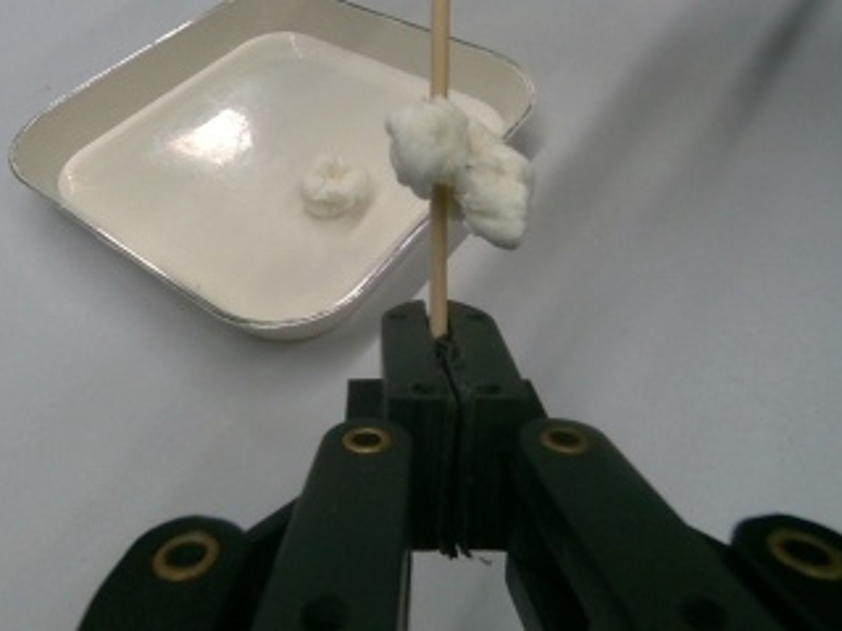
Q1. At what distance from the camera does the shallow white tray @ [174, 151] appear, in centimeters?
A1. That's 22.1 centimeters.

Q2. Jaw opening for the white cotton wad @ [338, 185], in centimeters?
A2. Just about 2.4 centimeters.

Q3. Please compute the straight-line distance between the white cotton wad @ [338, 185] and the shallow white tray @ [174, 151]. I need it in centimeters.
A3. Looks like 7.6 centimeters.

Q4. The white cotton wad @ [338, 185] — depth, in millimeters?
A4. The camera is 189 millimeters from the white cotton wad @ [338, 185].

